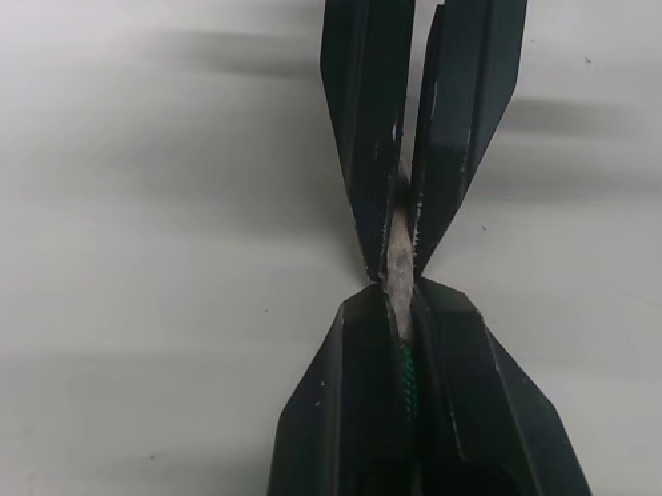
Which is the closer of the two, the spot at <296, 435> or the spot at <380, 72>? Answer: The spot at <296, 435>.
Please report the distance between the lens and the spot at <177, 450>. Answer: 8.4 centimeters.
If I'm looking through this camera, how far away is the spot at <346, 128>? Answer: 9.1 centimeters.
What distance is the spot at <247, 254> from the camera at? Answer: 10.4 centimeters.
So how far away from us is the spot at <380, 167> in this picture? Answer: 9.2 centimeters.
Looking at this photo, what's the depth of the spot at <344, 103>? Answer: 9.0 centimeters.
